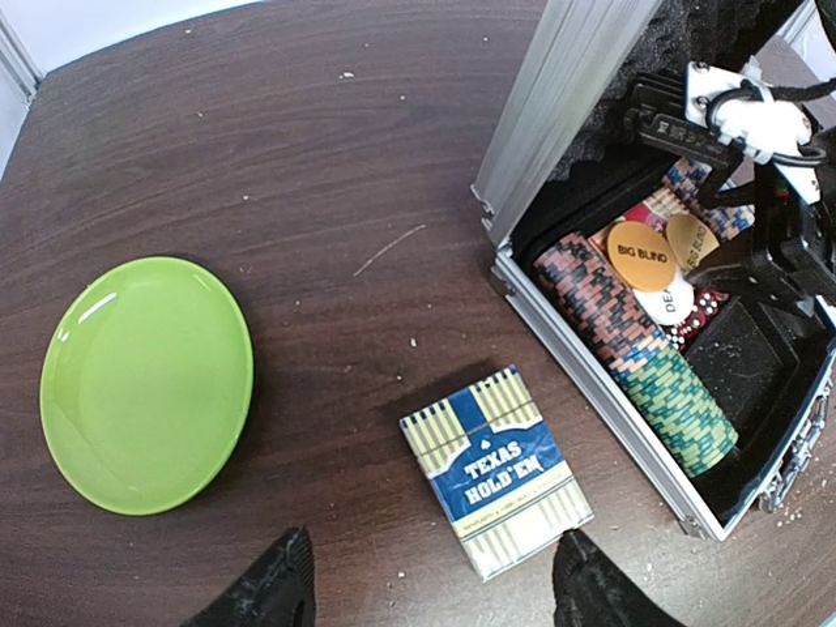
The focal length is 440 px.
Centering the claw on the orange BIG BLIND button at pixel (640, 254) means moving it 12.3 cm to the right and 2.8 cm up.
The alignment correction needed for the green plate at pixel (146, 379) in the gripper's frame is 16.9 cm to the left and 3.3 cm down.
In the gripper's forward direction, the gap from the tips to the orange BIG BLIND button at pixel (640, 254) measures 17.4 cm.
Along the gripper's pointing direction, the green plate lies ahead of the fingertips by 12.5 cm.
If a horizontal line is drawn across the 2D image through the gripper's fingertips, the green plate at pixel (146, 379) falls above it.
